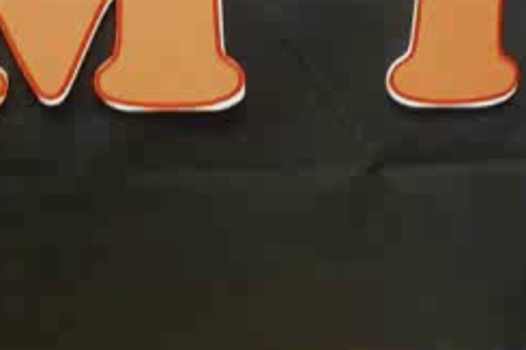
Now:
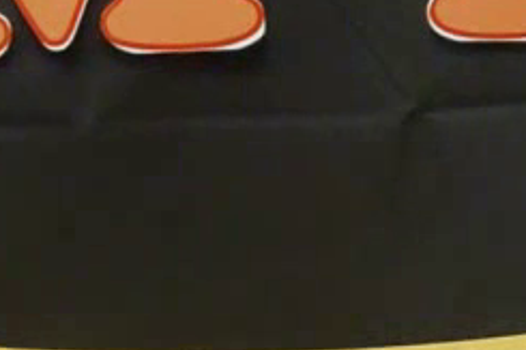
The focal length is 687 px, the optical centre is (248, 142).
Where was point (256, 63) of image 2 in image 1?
[233, 122]
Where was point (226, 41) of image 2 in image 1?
[208, 102]
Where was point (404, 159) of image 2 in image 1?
[361, 211]
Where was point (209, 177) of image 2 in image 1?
[185, 225]
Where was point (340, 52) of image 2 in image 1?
[307, 113]
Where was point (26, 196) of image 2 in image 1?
[11, 240]
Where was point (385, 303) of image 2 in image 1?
[340, 340]
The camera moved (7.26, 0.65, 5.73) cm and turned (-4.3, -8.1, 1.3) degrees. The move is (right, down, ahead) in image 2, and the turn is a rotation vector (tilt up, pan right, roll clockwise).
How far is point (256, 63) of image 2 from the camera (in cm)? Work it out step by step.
In image 1: (233, 122)
Lens distortion: too large to triangulate
Estimated depth ≈ 61.3 cm
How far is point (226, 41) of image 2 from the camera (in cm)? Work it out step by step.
In image 1: (208, 102)
Lens distortion: too large to triangulate
Estimated depth ≈ 60.2 cm
